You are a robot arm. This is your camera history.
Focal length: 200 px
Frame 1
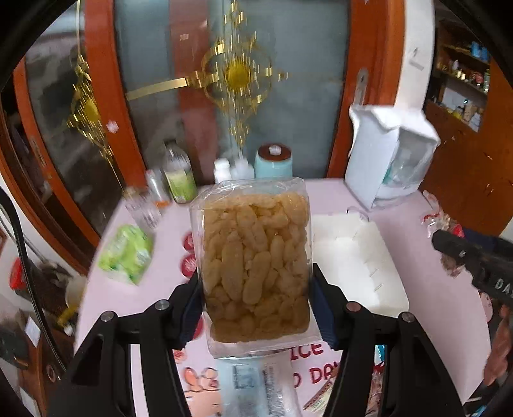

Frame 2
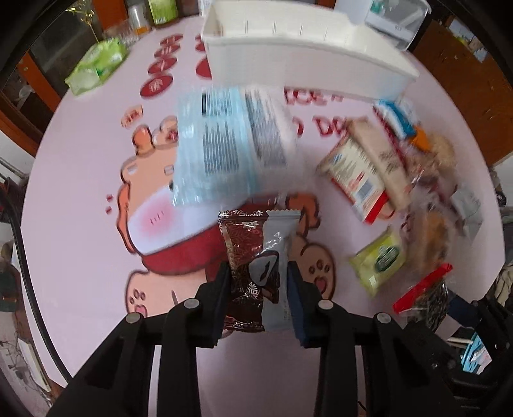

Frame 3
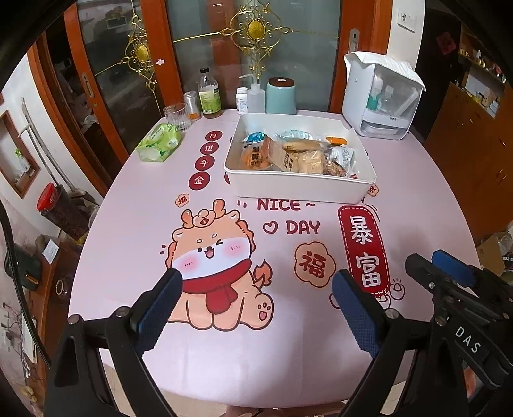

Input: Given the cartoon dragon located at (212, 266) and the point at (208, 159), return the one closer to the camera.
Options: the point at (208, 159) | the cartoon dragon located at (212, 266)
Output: the cartoon dragon located at (212, 266)
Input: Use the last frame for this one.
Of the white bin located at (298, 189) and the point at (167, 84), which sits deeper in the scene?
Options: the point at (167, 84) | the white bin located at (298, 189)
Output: the point at (167, 84)
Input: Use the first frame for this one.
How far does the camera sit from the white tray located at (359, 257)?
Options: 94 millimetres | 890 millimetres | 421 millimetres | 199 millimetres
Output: 421 millimetres
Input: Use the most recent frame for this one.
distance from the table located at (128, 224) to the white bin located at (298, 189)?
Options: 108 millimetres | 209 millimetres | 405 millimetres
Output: 405 millimetres
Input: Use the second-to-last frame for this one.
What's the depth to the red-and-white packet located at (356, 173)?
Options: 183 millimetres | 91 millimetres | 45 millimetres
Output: 183 millimetres
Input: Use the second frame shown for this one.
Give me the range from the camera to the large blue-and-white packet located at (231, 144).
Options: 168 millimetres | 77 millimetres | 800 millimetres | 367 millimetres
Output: 168 millimetres
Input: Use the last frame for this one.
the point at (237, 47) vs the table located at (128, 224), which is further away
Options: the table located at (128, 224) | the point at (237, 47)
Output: the point at (237, 47)
